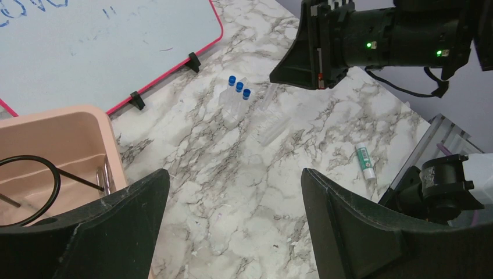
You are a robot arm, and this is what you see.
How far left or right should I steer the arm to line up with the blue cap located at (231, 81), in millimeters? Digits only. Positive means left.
21
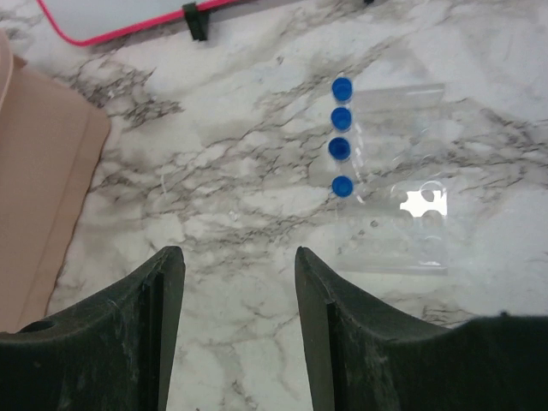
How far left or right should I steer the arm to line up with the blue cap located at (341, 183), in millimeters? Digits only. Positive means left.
-60
